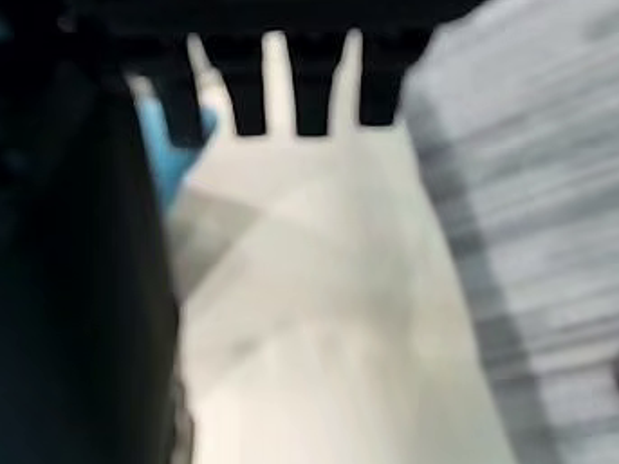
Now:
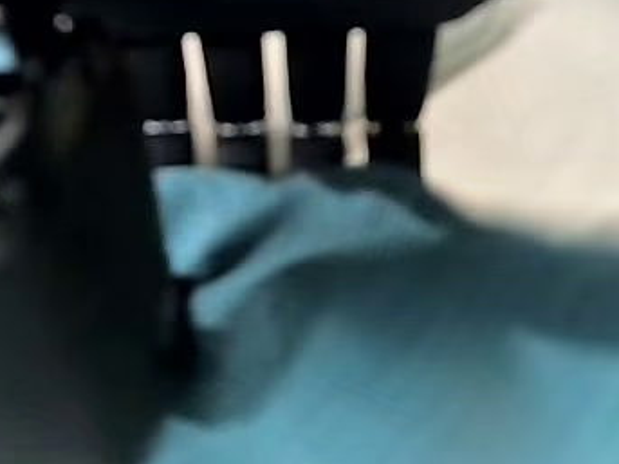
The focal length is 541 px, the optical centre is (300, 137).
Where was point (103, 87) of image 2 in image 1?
on the gripper
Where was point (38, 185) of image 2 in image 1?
on the gripper
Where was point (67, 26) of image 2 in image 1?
on the gripper
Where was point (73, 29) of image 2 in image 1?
on the gripper
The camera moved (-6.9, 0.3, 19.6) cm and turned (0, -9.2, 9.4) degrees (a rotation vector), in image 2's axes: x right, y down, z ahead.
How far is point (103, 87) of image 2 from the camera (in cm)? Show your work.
Match in image 1: it moves with the camera, so can't triangulate
Depth ≈ 7.0 cm
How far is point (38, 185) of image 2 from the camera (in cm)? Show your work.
Match in image 1: it moves with the camera, so can't triangulate
Depth ≈ 5.8 cm
